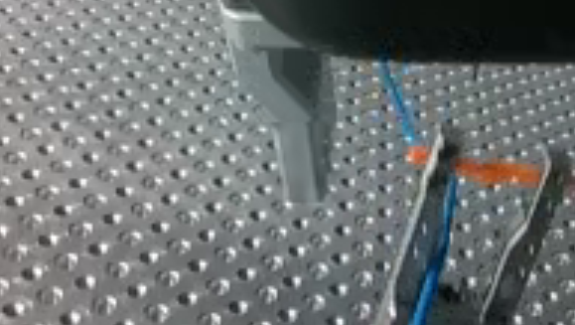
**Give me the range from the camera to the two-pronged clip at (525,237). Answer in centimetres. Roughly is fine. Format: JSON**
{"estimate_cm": 20}

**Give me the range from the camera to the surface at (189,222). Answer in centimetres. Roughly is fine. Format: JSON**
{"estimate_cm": 42}

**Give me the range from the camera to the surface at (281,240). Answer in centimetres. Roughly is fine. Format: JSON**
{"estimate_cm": 41}

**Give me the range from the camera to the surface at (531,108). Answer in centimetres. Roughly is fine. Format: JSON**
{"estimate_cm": 55}

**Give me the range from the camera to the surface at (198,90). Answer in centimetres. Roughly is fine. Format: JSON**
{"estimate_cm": 50}

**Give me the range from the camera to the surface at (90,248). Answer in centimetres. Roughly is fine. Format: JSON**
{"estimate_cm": 39}

